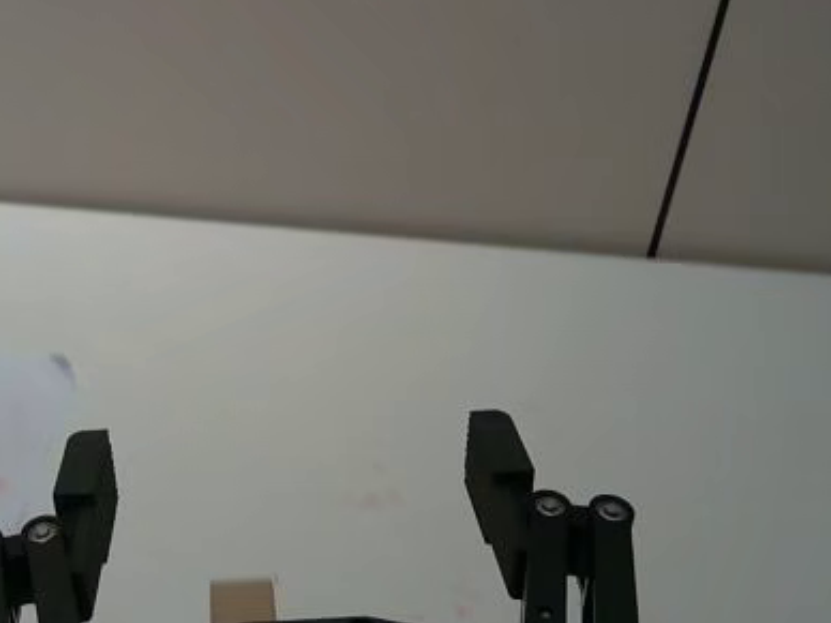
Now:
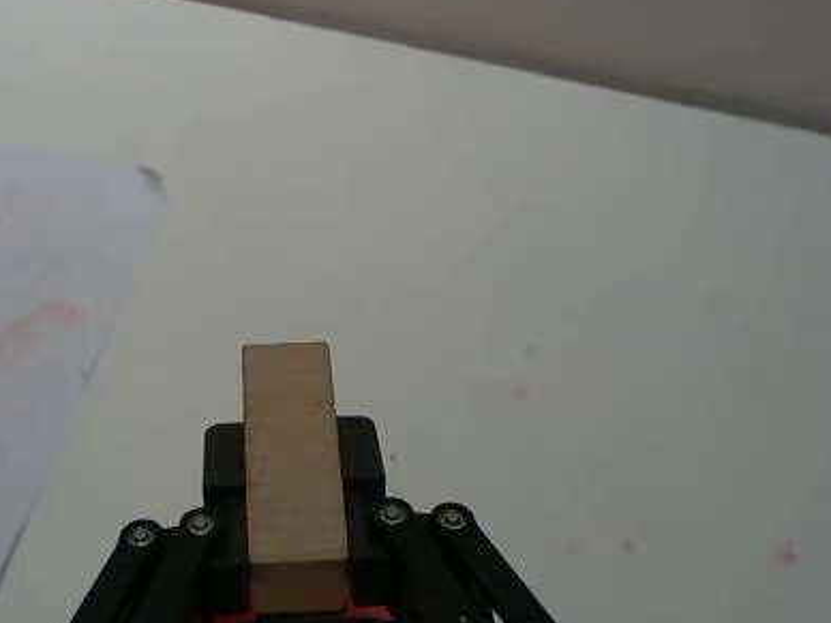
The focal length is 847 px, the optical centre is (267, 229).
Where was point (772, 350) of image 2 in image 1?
[577, 437]
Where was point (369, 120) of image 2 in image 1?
[243, 293]
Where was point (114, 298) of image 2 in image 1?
[34, 467]
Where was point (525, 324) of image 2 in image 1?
[376, 443]
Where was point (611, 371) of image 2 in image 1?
[447, 472]
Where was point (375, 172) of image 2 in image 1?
[250, 335]
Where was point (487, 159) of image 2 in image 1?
[342, 312]
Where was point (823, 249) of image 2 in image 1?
[617, 349]
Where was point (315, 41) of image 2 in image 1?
[197, 232]
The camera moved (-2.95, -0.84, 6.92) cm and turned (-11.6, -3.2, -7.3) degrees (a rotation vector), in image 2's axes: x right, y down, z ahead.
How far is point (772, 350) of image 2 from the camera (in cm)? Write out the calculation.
Same point in image 1: (577, 437)
Lens distortion: small
With the camera's turn undone = (577, 437) rotated by (11.6, 3.2, 7.3) degrees = (602, 304)
Parallax in x = 602 − 772 = -170 px
Pixels from centre = 602 − 267 = 335 px
Depth = (focal length × move right − pixels from centre × move ahead) ÷ parallax = (847 × (-2.95) − 335 × 6.92) ÷ (-170) = (-2498.65 − 2318.2) ÷ (-170) = -4816.85 ÷ (-170) = 28.3 cm
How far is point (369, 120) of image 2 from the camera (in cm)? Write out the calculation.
Same point in image 1: (243, 293)
Lens distortion: small
With the camera's turn undone = (243, 293) rotated by (11.6, 3.2, 7.3) degrees = (293, 121)
Parallax in x = 293 − 369 = -76 px
Pixels from centre = 293 − 267 = 26 px
Depth = (focal length × move right − pixels from centre × move ahead) ÷ parallax = (847 × (-2.95) − 26 × 6.92) ÷ (-76) = (-2498.65 − 179.92) ÷ (-76) = -2678.57 ÷ (-76) = 35.2 cm
